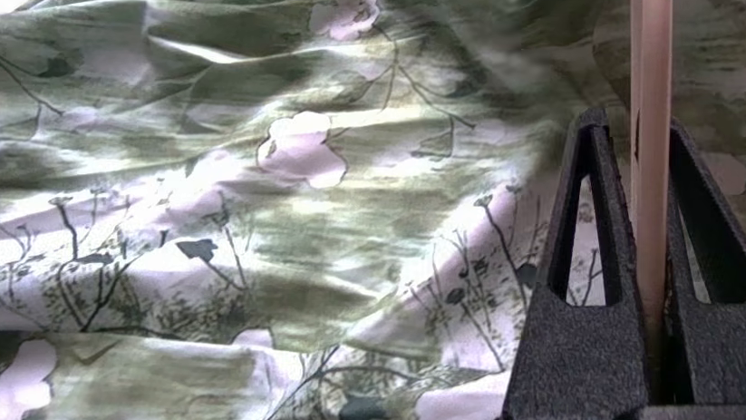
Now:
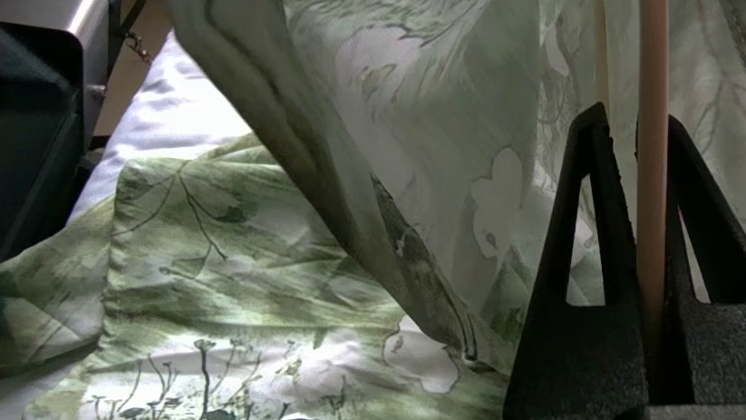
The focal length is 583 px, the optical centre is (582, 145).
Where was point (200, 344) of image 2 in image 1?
[56, 201]
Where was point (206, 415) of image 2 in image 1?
[75, 259]
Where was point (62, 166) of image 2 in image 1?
out of view
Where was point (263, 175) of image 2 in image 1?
[74, 15]
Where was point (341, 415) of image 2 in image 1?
[228, 229]
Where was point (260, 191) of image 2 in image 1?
[78, 34]
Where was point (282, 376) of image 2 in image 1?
[154, 209]
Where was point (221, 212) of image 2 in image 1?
[42, 67]
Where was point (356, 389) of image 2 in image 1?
[238, 202]
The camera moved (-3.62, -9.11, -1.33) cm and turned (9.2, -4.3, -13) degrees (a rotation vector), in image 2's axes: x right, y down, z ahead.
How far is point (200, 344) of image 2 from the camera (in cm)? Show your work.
Match in image 1: (56, 201)
Lens distortion: too large to triangulate
Estimated depth ≈ 31.2 cm
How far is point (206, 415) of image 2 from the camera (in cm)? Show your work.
Match in image 1: (75, 259)
Lens distortion: too large to triangulate
Estimated depth ≈ 28.7 cm
